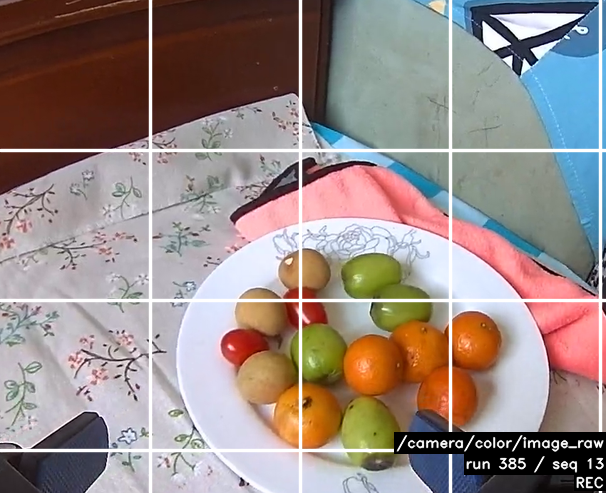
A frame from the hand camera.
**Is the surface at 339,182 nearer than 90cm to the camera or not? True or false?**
True.

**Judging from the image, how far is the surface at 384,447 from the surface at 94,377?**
16.1cm.

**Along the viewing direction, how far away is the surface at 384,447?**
22.5cm.

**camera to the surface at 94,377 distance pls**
27.3cm.

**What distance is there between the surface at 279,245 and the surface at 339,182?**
7.6cm.

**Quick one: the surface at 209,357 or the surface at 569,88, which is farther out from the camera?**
The surface at 569,88.

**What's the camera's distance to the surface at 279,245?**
34.3cm.

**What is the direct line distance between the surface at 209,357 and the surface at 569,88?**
30.7cm.

